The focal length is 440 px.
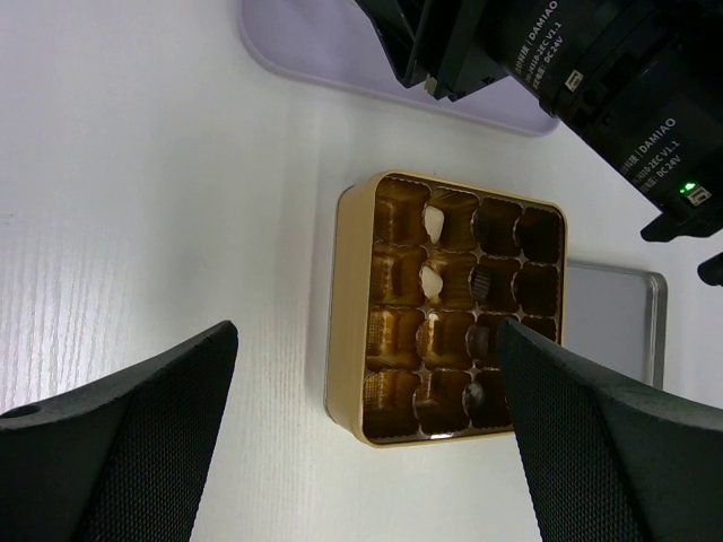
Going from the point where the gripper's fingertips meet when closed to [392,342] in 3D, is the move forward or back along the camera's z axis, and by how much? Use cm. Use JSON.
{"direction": "forward", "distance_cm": 16.7}

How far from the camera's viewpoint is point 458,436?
0.979ft

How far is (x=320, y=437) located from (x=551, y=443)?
9.64 inches

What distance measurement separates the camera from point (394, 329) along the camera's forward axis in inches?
12.51

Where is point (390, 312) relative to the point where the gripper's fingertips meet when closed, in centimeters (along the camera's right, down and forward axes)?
(1.7, 0.9, 16.5)

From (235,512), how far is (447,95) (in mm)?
288

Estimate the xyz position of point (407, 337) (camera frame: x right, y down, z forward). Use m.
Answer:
(0.028, 0.045, 0.314)

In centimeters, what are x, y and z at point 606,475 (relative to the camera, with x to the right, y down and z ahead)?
(4.4, 3.7, 8.0)

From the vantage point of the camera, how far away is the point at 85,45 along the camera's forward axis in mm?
262

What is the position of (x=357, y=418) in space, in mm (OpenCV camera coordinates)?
(-7, 92, 279)

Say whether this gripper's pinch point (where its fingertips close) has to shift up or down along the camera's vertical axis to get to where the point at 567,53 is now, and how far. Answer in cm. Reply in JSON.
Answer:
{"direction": "up", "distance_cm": 9.6}

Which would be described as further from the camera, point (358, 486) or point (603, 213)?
point (603, 213)

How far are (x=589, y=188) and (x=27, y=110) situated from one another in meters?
0.473

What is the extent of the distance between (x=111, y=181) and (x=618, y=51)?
0.879 ft

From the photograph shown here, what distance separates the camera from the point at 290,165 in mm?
317

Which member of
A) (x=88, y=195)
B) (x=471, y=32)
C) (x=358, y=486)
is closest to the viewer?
(x=471, y=32)

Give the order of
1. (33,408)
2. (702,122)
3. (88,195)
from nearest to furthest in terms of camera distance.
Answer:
(33,408) → (702,122) → (88,195)

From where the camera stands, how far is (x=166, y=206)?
280mm

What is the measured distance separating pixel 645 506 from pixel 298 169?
0.949ft

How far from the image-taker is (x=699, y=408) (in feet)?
0.255

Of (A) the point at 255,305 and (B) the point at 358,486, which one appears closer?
(A) the point at 255,305

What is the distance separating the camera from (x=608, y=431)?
0.260 ft

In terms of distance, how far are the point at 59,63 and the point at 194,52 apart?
0.255 ft

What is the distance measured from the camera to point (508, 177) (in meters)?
0.410

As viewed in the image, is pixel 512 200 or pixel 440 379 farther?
pixel 512 200

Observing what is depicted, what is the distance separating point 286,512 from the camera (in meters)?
0.309

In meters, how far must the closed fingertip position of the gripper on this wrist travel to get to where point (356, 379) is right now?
0.143
